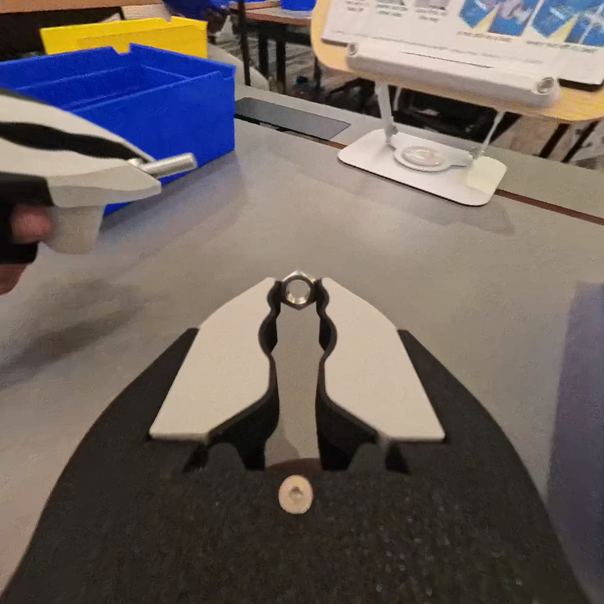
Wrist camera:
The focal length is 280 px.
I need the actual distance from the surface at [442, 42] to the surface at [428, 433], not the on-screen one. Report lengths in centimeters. 38.2
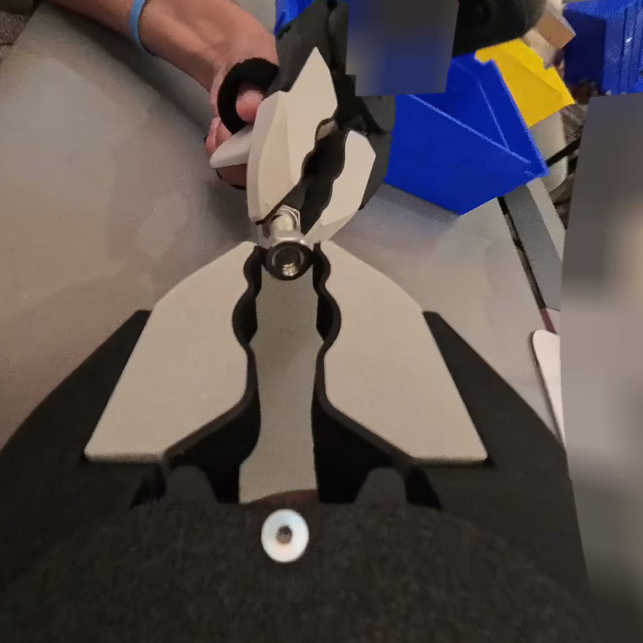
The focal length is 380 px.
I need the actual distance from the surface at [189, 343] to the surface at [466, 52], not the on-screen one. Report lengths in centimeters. 20.9
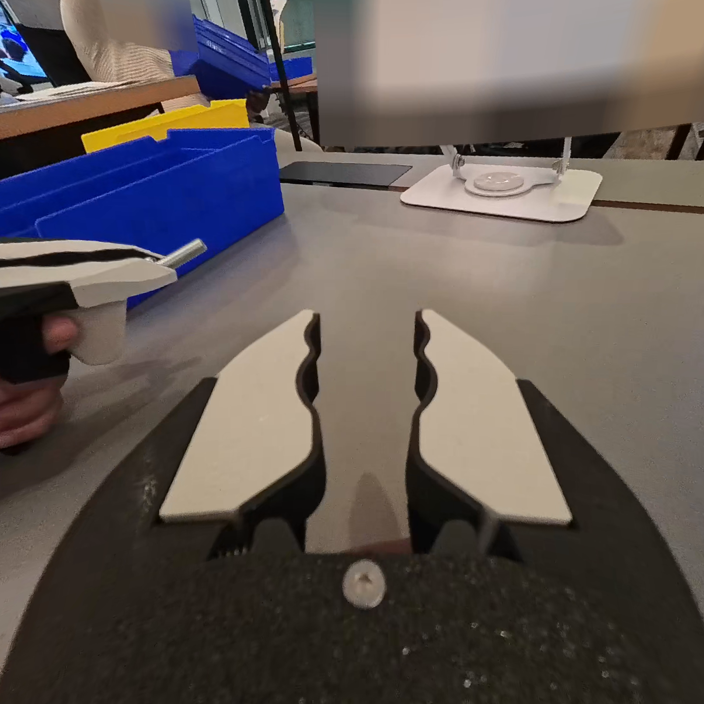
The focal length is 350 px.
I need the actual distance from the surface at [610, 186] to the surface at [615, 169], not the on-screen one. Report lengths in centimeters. 6.8
